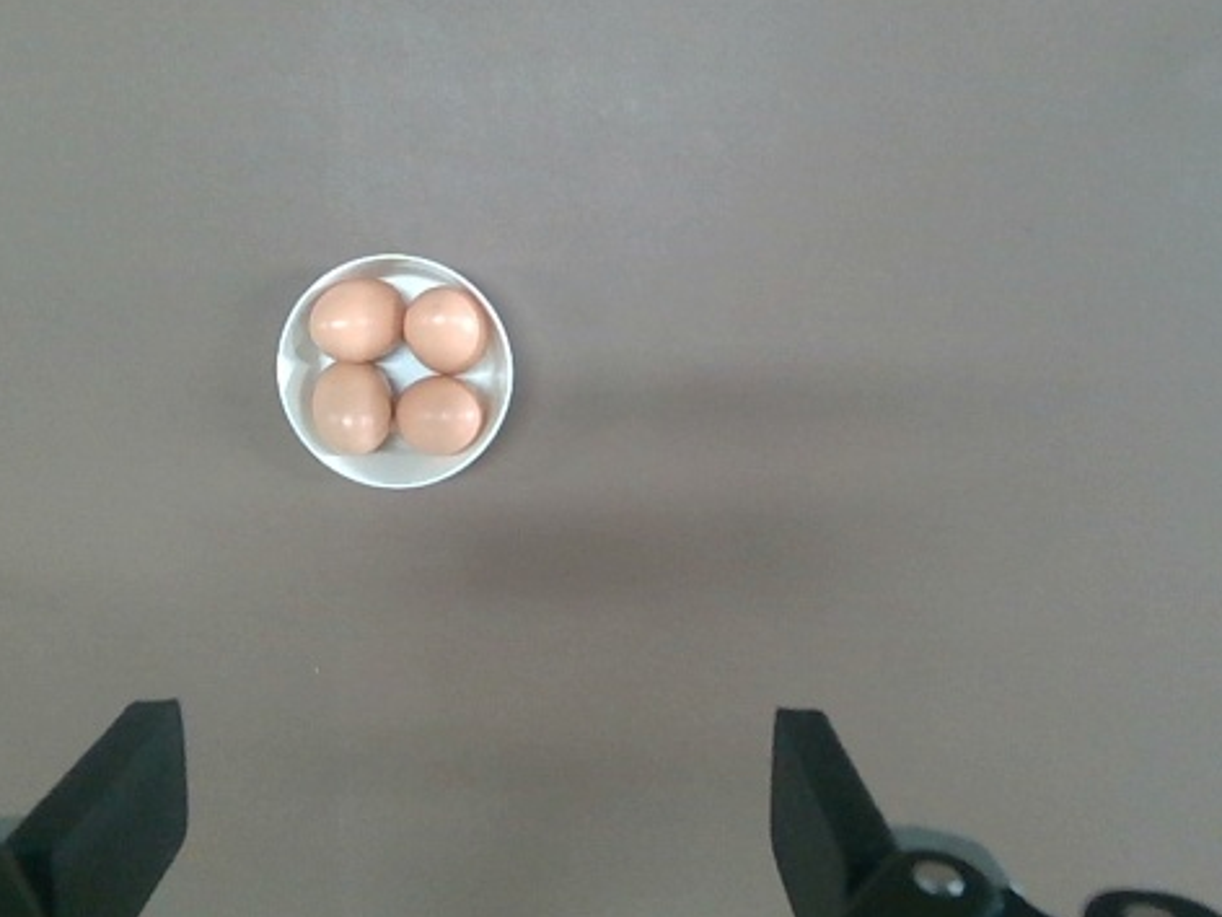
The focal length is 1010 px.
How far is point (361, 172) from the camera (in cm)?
53.4
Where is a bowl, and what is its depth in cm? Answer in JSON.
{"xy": [397, 464], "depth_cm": 51.9}
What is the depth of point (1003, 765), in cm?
57.8
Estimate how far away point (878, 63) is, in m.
0.521
